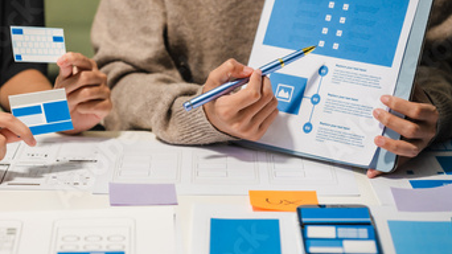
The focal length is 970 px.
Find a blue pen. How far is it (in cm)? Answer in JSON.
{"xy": [245, 81], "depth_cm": 98.4}
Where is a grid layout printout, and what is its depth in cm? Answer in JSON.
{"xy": [62, 249], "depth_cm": 82.8}
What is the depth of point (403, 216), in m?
0.877
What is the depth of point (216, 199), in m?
0.924
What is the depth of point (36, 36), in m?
0.973
